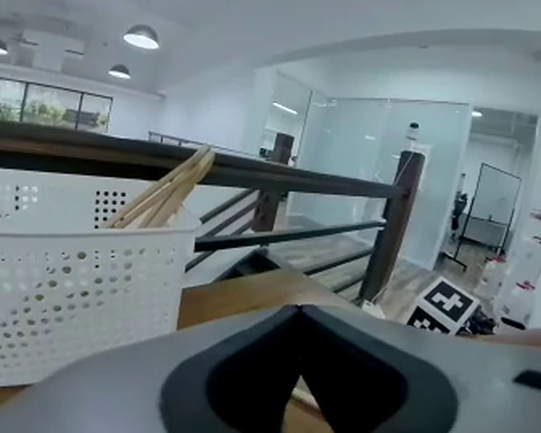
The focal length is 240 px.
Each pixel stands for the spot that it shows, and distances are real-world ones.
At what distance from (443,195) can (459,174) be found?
1.171 ft

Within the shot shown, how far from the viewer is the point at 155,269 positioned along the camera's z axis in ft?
0.933

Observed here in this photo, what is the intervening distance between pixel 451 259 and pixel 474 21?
11.783 feet

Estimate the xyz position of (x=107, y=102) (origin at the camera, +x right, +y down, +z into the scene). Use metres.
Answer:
(-4.166, -2.735, 5.173)

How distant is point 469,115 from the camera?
7.950 ft

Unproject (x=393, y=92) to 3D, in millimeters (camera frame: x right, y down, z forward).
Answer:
(1876, -1889, 3149)

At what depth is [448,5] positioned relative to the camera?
1032 mm

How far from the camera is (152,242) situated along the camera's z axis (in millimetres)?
269

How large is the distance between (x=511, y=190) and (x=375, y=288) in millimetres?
3759

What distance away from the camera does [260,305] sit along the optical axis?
52.1cm

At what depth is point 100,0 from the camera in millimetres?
3052

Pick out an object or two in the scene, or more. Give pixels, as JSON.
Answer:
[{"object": "basket", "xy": [39, 285]}]

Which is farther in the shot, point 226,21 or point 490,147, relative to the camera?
point 490,147

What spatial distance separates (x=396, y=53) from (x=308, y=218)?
10.521 feet

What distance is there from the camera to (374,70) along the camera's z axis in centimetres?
334.6

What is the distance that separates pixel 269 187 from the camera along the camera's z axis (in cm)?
69.6

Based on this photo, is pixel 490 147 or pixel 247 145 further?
pixel 490 147

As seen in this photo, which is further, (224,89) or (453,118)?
(224,89)
